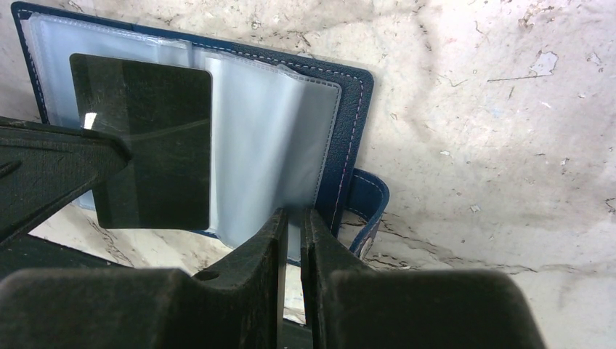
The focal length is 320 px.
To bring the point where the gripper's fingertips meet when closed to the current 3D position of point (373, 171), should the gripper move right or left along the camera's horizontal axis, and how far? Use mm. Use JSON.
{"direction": "right", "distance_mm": 34}

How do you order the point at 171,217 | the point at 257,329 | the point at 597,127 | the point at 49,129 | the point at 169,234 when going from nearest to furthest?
the point at 257,329 < the point at 597,127 < the point at 49,129 < the point at 171,217 < the point at 169,234

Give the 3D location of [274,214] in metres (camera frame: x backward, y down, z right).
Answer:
(-0.134, 0.016, -0.015)

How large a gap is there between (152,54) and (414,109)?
10.9cm

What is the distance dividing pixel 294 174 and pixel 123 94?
0.078 metres

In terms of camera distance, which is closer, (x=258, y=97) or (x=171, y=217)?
(x=258, y=97)

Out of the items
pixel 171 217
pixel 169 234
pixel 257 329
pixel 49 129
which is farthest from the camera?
pixel 169 234

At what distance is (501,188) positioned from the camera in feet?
0.410

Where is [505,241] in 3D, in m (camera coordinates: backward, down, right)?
(-0.134, 0.028, 0.084)

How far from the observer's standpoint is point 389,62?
115mm

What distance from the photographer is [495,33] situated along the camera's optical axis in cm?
10.3

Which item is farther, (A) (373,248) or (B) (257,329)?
(A) (373,248)

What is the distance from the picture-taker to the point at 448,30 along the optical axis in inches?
4.18

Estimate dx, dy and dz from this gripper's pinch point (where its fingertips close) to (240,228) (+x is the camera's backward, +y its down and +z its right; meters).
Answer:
(-0.011, 0.008, -0.029)

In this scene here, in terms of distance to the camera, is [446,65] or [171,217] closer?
[446,65]

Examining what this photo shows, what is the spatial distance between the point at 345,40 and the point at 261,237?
0.252ft

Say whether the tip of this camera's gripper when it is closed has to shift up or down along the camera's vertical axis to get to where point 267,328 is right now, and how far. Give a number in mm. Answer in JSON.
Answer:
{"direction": "down", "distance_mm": 18}

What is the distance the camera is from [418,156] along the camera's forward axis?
0.420ft

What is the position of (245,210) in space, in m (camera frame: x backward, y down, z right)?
(-0.154, 0.016, -0.031)

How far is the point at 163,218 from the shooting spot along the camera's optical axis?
16.0 centimetres

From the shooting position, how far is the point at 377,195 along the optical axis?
0.137 metres

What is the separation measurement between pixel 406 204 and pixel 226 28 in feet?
0.344

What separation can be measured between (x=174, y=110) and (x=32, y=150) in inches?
2.20

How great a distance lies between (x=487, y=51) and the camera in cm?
10.6

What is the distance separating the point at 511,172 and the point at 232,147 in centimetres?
11.5

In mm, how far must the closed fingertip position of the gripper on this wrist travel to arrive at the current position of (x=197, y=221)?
53

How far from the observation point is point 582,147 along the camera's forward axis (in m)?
0.111
